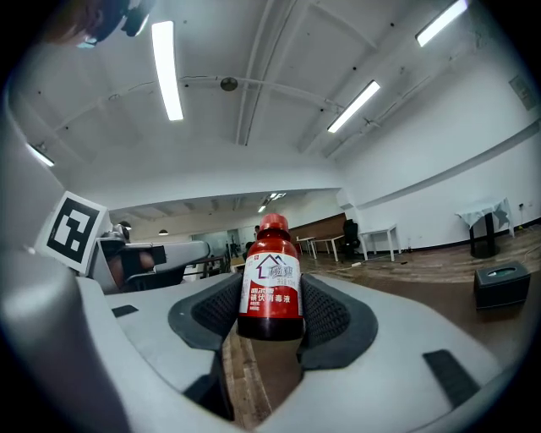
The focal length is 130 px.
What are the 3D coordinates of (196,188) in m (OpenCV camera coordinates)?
(-1.661, -0.568, 2.592)

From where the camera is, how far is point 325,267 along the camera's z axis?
362.3 cm

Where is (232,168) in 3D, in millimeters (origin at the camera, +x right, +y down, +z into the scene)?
(-950, -1085, 2933)

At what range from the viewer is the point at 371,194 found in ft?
10.385

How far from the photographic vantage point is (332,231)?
499.5cm

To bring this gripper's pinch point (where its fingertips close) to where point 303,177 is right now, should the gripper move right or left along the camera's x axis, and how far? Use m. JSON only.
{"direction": "right", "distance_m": 0.890}

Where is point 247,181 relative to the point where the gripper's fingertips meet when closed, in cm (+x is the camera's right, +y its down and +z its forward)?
(-56.8, -82.1, 286.2)

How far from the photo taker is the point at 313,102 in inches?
88.47

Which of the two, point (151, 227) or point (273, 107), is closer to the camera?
point (273, 107)

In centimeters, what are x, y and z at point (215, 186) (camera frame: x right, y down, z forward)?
(-124.6, -61.3, 272.6)

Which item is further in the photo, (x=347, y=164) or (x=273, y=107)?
(x=347, y=164)

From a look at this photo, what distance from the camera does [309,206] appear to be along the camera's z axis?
6.052 m

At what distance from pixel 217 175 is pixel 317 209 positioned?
4.394 meters

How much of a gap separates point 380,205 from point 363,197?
22.20 inches

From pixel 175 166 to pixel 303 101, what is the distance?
10.710 feet

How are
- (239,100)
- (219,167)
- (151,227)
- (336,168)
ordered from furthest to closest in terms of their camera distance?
1. (151,227)
2. (336,168)
3. (219,167)
4. (239,100)

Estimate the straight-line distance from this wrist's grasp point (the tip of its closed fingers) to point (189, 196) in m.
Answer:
3.013

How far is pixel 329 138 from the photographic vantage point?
3346 millimetres

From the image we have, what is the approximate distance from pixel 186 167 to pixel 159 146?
110.7 centimetres

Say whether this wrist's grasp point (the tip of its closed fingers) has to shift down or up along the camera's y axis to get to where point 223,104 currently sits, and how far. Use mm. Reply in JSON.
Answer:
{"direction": "up", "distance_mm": 2285}

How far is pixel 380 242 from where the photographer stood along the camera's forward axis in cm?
312.2

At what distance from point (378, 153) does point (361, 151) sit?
538 mm

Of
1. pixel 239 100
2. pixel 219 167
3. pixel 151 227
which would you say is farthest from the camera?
pixel 151 227

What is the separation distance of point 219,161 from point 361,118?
386.2 cm

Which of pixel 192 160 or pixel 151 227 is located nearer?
pixel 192 160

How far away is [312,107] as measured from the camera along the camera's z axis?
238.7 centimetres

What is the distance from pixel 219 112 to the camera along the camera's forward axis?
225.0cm
